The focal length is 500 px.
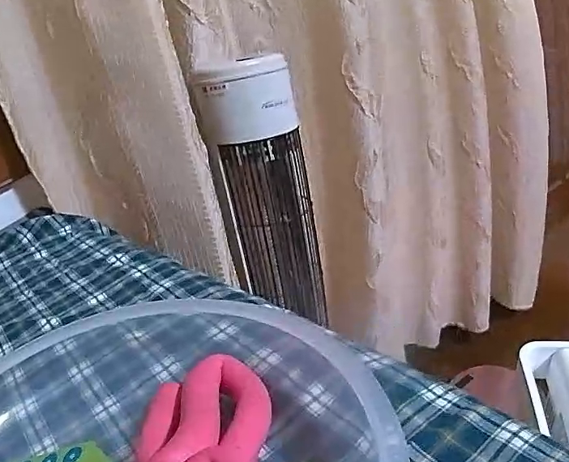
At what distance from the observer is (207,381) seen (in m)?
0.197

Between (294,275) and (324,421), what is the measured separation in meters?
0.538

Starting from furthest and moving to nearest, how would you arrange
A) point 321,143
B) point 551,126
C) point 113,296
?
point 551,126
point 321,143
point 113,296

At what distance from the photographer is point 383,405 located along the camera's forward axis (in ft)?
0.518

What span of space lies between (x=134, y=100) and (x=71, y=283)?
24.9 cm

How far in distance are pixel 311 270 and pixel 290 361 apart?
0.523 m

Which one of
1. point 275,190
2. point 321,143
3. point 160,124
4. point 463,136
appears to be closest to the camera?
point 160,124

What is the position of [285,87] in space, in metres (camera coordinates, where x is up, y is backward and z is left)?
(0.180, -0.607, -0.006)

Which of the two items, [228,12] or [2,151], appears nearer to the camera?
[2,151]

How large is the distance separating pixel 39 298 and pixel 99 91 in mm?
286

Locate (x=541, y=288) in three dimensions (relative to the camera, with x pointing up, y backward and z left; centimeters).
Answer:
(-13.0, -153.3, -86.5)

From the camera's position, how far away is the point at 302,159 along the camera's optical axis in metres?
0.671

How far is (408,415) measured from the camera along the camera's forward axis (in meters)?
0.189

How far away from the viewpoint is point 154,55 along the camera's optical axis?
0.501 metres

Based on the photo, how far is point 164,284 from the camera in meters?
0.327

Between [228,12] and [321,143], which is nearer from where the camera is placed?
[228,12]

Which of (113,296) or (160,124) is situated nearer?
(113,296)

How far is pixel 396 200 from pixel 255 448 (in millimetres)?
845

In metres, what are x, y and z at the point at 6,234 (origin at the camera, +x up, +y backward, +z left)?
(0.012, -0.489, 0.298)

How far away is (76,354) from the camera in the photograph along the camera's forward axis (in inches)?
9.53

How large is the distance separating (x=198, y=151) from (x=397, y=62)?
523 millimetres

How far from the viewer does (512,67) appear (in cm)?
107.6

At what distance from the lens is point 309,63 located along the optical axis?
79.7 centimetres
